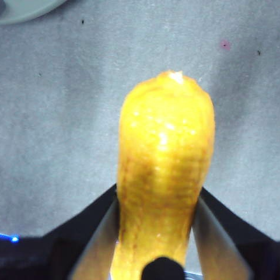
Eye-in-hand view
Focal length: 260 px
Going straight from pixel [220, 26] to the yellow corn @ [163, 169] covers 0.241 m.
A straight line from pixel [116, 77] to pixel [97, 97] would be 0.031 m long.
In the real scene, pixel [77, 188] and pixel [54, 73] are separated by 0.134 m, point to point.
